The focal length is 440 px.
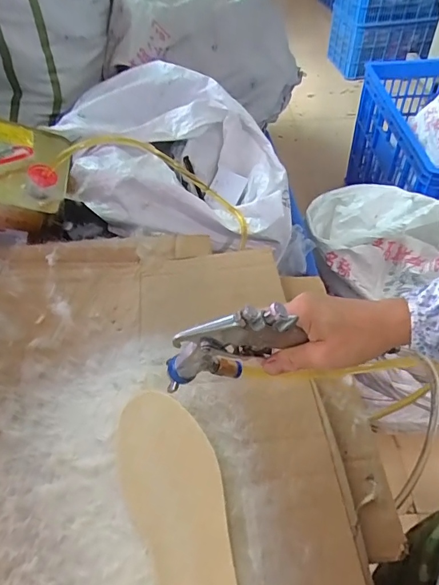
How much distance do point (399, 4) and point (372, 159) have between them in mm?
1200

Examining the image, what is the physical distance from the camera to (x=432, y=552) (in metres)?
0.43

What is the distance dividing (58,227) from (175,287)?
0.804ft

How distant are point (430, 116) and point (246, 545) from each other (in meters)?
1.27

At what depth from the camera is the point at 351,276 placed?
3.352 ft

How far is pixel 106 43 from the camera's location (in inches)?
41.05

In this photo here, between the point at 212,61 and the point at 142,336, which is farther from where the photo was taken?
the point at 212,61

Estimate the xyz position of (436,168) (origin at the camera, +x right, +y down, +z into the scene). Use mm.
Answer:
(578, -330, 1170)

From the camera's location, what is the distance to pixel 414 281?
96.9 centimetres

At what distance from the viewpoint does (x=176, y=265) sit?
0.62 m

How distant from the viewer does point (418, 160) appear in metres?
1.25

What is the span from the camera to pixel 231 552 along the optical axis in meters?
0.39

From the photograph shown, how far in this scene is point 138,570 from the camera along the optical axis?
0.38 metres

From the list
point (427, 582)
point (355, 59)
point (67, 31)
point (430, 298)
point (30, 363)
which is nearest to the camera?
point (430, 298)

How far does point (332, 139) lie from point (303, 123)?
0.602 ft

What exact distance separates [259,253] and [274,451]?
0.942 feet

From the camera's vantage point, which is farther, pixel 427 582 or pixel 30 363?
pixel 30 363

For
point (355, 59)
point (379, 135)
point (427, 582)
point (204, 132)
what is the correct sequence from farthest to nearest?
point (355, 59) > point (379, 135) > point (204, 132) > point (427, 582)

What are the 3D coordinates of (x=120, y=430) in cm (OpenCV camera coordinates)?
(-10.4, 14.5, 46.2)

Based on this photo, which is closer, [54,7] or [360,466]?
[360,466]

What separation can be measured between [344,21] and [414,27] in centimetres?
36.5

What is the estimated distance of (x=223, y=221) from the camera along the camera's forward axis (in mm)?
774

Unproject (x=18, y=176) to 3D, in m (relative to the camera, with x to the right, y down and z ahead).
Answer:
(-0.339, -0.195, 0.740)
